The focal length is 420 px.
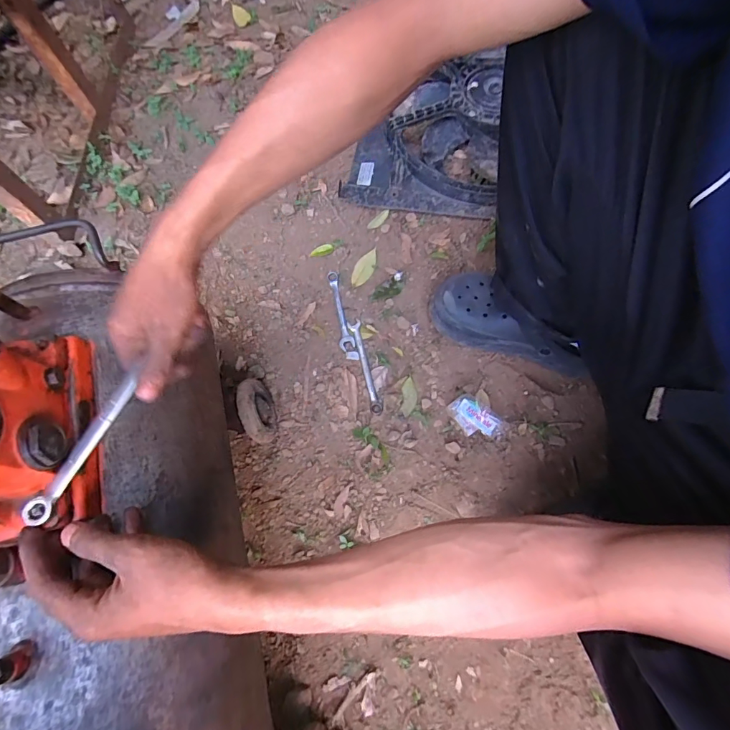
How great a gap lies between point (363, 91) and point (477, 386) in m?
0.449

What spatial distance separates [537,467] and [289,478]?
1.183ft

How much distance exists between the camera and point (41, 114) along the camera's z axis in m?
0.883

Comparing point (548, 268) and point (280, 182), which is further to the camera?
point (548, 268)

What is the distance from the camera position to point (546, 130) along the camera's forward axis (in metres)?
0.321

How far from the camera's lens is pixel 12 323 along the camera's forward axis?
0.388 meters

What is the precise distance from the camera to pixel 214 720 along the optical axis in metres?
0.326

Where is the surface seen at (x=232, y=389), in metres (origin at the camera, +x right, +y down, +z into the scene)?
(-0.215, 0.040, 0.682)

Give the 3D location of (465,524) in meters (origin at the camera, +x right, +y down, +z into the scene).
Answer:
(0.073, 0.116, 0.305)

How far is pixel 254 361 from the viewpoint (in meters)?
0.693

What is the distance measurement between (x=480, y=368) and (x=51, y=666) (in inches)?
22.93

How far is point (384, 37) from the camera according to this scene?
29.4 cm

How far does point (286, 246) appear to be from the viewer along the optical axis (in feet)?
2.499

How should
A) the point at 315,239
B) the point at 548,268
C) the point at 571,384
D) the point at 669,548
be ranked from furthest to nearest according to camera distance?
the point at 315,239, the point at 571,384, the point at 548,268, the point at 669,548

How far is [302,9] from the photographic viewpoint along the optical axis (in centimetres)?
96.2

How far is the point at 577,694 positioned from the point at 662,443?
0.380 m

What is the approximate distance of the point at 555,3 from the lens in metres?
0.239

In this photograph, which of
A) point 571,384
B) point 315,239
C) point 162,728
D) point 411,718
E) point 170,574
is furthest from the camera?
point 315,239

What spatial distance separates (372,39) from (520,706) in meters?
0.716

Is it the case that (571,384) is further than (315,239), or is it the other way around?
(315,239)

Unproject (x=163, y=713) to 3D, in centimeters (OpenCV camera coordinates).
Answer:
(-14.6, 25.2, 30.4)

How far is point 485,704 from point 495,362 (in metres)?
0.454

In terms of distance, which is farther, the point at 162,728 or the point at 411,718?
the point at 411,718
